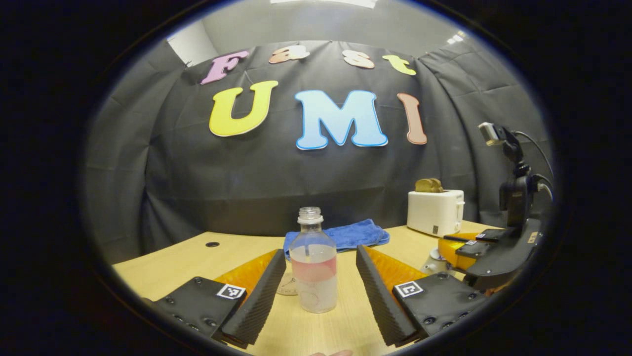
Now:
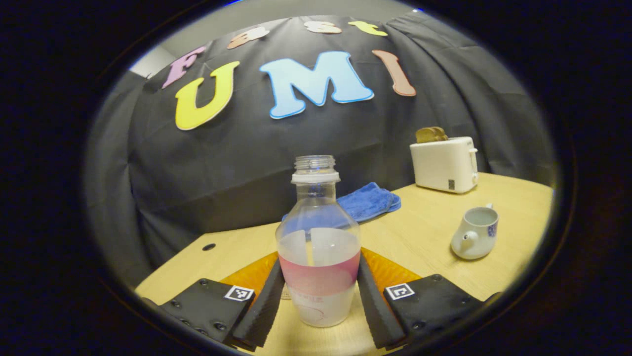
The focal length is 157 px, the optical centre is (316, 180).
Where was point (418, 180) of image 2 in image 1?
[409, 223]
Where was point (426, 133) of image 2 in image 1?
[424, 184]
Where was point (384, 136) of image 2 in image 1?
[388, 180]
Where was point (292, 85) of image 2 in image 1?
[320, 120]
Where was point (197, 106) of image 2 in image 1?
[233, 116]
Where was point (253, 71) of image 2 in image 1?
[289, 96]
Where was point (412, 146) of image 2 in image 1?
[410, 193]
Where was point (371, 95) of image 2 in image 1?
[385, 142]
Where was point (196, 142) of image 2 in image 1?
[224, 150]
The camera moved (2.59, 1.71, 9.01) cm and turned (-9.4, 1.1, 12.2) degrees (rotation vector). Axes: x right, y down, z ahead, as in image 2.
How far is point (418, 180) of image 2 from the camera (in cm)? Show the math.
Match in image 1: (409, 223)
Lens distortion: too large to triangulate
Depth ≈ 49.8 cm
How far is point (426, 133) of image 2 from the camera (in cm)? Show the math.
Match in image 1: (424, 184)
Lens distortion: too large to triangulate
Depth ≈ 40.6 cm
